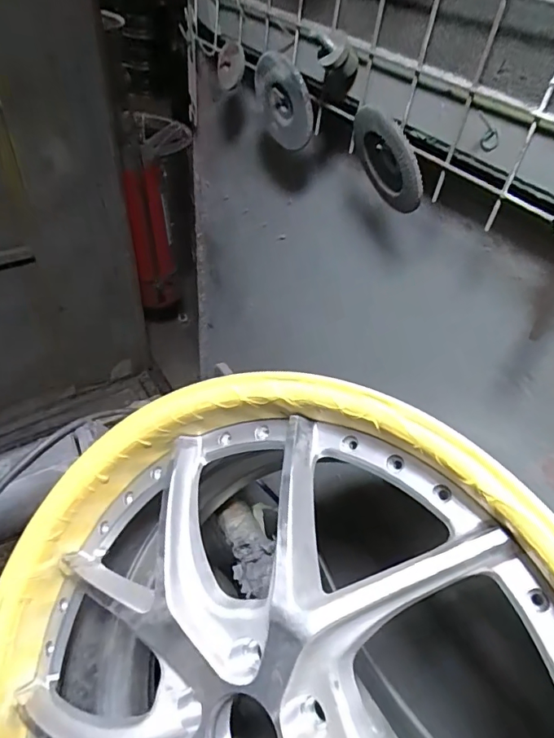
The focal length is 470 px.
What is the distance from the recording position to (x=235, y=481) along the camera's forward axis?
54.2 cm

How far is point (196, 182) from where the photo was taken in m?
0.790

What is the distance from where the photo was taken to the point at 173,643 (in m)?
0.359

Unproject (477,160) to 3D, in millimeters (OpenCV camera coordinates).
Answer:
(157, -163, 370)

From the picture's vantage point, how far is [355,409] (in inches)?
13.28

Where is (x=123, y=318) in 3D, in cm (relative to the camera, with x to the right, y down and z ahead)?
(-48.8, -15.9, 150.0)

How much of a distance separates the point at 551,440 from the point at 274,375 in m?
0.281

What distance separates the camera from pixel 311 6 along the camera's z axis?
45.6 cm

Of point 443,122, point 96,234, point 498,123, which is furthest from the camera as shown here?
point 96,234

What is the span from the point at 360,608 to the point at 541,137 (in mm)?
338

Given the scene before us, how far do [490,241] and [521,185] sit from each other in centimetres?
8.5

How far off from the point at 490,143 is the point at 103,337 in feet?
4.538

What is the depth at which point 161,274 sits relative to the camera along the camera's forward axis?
5.500 ft

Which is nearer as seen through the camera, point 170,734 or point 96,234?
point 170,734

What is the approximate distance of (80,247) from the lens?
1.341 m

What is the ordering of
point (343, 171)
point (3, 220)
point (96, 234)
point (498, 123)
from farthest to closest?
point (96, 234) > point (3, 220) > point (343, 171) > point (498, 123)

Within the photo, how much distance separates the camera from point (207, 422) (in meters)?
0.425

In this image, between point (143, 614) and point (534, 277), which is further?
point (534, 277)

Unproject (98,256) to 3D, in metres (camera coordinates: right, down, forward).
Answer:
(-0.521, -0.330, 1.381)

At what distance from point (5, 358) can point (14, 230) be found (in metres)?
0.544

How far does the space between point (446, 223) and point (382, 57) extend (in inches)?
6.21

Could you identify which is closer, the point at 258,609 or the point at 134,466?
the point at 258,609

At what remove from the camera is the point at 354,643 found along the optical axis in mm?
314
